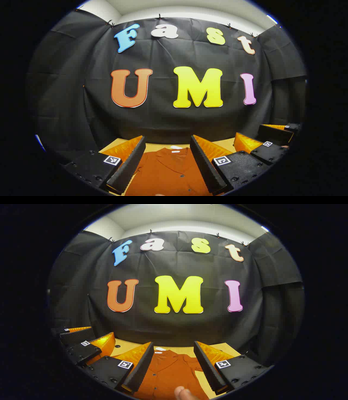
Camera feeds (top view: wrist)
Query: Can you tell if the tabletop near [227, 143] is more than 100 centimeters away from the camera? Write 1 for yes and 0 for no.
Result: 0
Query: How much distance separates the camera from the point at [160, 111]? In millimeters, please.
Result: The point at [160, 111] lies at roughly 599 millimeters from the camera.
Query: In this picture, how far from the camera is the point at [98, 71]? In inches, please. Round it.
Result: From the viewpoint of this photo, the point at [98, 71] is 22 inches away.
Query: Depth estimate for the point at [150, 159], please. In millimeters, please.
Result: The camera sees the point at [150, 159] at a depth of 438 millimeters.
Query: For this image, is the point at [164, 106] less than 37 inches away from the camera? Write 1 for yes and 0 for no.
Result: 1
